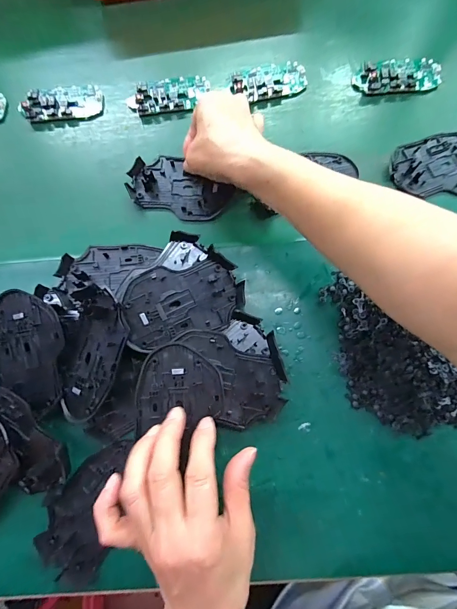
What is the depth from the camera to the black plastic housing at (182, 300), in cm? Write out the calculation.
Edges: (124, 317), (235, 280)
True size across the view ≈ 10.7 cm
Apparent size = √((235 - 124)² + (317 - 280)²) = 117 px
Focal length ≈ 320 px
Distance from the camera = focal length × true size / apparent size = 320 × 10.7 / 117 = 29.3 cm
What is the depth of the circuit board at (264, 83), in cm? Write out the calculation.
Edges: (230, 91), (306, 76)
True size across the view ≈ 9.2 cm
Apparent size = √((306 - 230)² + (91 - 76)²) = 77 px
Distance from the camera = focal length × true size / apparent size = 320 × 9.2 / 77 = 38.2 cm
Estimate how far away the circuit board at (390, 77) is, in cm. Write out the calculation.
Edges: (351, 79), (441, 73)
True size across the view ≈ 10.6 cm
Apparent size = √((441 - 351)² + (79 - 73)²) = 90 px
Distance from the camera = focal length × true size / apparent size = 320 × 10.6 / 90 = 37.7 cm
